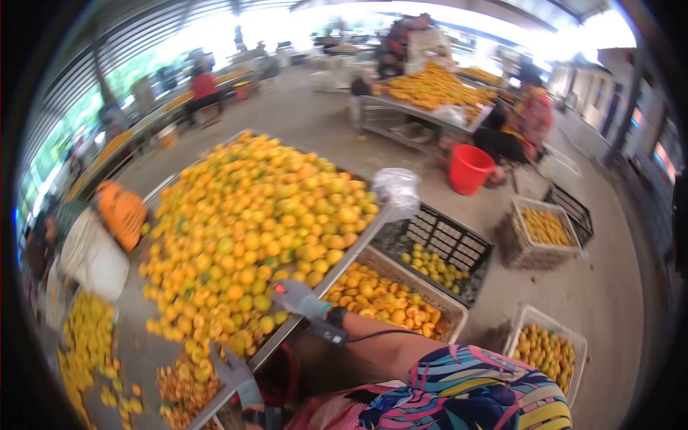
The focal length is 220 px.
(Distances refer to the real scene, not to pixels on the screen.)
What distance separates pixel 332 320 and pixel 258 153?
0.74 meters

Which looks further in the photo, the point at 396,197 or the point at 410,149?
the point at 410,149

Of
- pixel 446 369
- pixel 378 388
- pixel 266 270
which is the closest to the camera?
pixel 446 369

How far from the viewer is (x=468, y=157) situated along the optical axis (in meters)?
1.23

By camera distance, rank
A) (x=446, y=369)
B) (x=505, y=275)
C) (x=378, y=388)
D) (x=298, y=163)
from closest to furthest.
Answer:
(x=446, y=369), (x=378, y=388), (x=298, y=163), (x=505, y=275)

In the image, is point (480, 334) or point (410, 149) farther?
point (410, 149)

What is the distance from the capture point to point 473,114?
1.43m

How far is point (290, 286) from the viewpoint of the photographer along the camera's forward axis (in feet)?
1.54

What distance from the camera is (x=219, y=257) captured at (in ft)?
1.80

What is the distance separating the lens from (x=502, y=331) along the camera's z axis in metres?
0.70

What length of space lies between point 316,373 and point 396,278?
0.45 meters

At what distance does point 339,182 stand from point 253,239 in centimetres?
33.4

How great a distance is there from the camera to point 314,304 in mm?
438

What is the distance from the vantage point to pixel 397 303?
2.423 ft

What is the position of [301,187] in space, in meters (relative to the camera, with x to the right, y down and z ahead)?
(-0.177, -0.120, 0.736)

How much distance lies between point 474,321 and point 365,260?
0.63 m

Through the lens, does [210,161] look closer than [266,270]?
No

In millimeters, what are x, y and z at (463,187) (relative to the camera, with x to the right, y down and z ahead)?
(734, -233, 1338)

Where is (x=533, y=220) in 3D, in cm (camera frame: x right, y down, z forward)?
(105.6, -1.4, 97.9)

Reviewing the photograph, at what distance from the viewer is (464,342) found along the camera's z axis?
0.80 meters

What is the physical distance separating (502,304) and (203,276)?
132.9 cm

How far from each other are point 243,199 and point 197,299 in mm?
382

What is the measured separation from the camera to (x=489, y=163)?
1.24 meters
